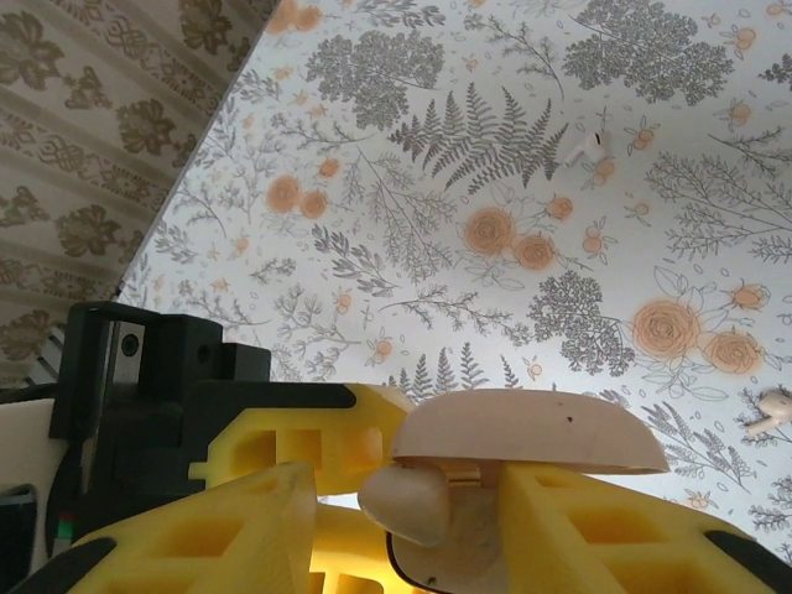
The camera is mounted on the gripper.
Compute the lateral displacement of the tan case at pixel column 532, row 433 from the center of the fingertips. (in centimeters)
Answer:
Right: 2.2 cm.
